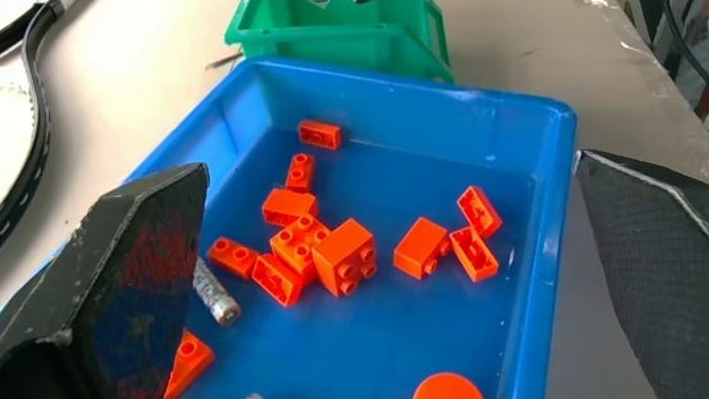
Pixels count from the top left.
Confirm or deny: the orange brick located at 343,255 is wider than 18 mm. Return JSON. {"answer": true}
ok so the green bin located at 297,15 and the orange brick located at 343,255, which one is further away from the camera in this shot
Return JSON. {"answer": "green bin"}
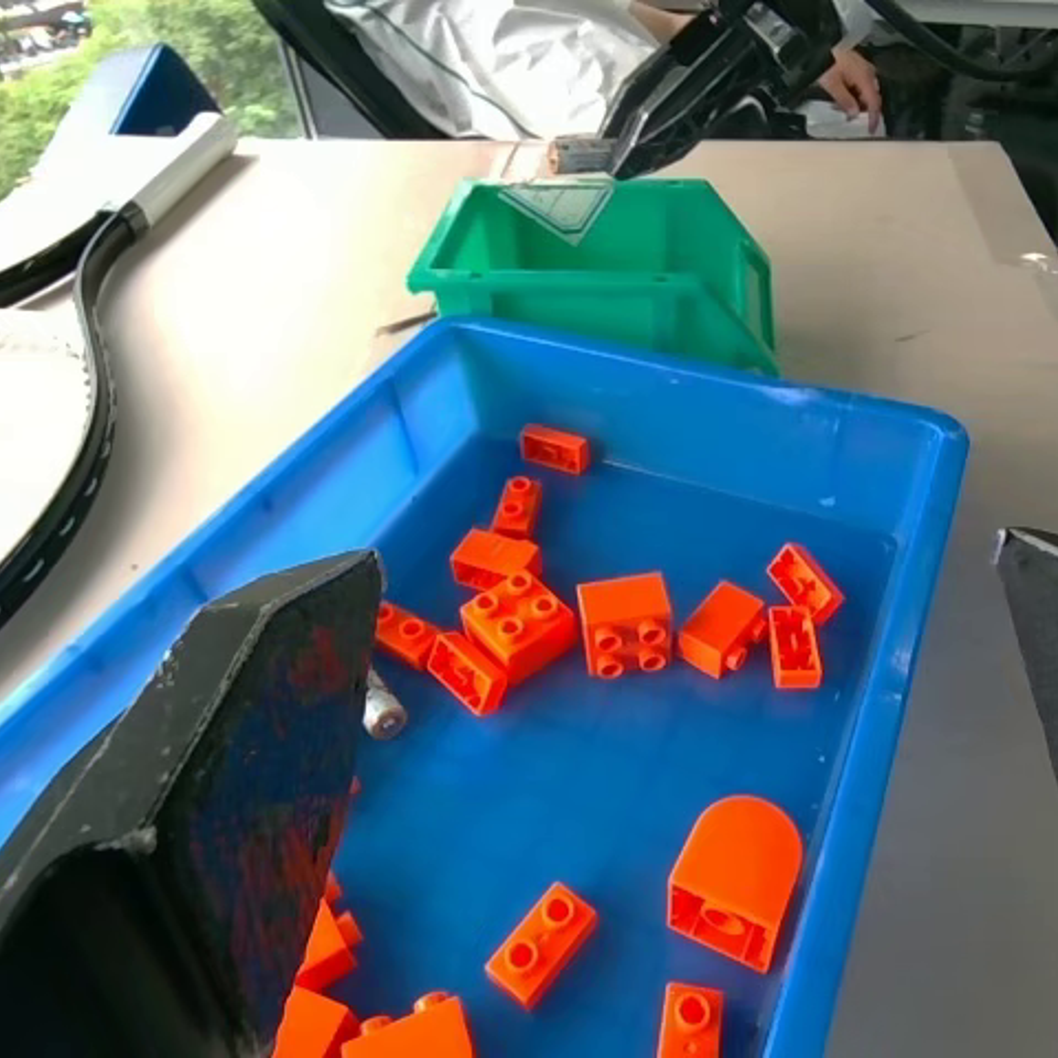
ok so the orange brick located at 541,946 and the green bin located at 503,247, which one is further away from the camera in this shot
Return JSON. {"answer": "green bin"}
